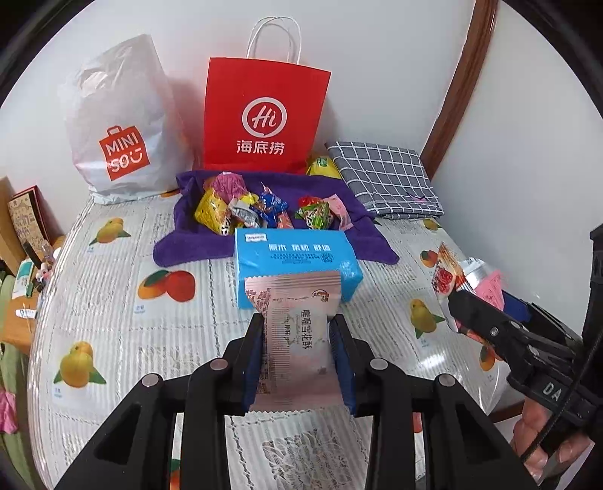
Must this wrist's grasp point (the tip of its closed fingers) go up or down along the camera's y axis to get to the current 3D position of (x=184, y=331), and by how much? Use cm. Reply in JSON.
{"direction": "down", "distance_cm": 4.5}

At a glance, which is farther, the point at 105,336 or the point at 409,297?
the point at 409,297

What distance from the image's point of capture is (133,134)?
27.3 centimetres

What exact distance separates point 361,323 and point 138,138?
46.2 cm

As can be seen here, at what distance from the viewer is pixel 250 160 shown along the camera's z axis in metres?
0.431

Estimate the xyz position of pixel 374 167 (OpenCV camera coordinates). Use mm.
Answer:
(204, -247, 548)

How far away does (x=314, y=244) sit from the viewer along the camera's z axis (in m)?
0.291

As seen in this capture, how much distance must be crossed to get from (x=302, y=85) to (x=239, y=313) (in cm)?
39.7

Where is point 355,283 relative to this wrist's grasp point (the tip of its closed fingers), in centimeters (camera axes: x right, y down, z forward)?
(7.5, -0.8, 15.6)

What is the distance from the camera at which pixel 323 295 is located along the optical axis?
0.391ft

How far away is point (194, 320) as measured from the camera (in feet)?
0.814

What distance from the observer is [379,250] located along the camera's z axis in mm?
376

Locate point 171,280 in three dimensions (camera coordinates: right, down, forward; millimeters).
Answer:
(-167, 25, 275)

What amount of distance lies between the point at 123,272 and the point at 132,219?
0.125 metres

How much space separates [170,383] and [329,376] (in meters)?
0.068

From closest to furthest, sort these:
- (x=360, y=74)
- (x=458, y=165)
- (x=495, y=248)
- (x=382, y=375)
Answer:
(x=382, y=375)
(x=360, y=74)
(x=495, y=248)
(x=458, y=165)

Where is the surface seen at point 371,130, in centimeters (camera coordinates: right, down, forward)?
(21.0, -37.0, 55.3)

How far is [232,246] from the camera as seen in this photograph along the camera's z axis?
0.311m

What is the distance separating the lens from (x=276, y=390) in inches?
3.75

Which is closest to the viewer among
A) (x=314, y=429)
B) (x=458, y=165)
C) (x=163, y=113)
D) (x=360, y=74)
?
(x=314, y=429)

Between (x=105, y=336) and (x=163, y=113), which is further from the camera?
(x=163, y=113)

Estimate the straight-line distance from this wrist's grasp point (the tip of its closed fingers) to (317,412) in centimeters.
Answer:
14.4

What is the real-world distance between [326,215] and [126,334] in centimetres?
33.3

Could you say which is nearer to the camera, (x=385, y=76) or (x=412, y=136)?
(x=385, y=76)

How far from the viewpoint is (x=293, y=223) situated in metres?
0.404

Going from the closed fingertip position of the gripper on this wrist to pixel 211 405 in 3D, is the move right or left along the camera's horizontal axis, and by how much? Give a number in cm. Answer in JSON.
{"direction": "left", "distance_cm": 2.5}

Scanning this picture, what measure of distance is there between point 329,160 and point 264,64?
0.289 meters
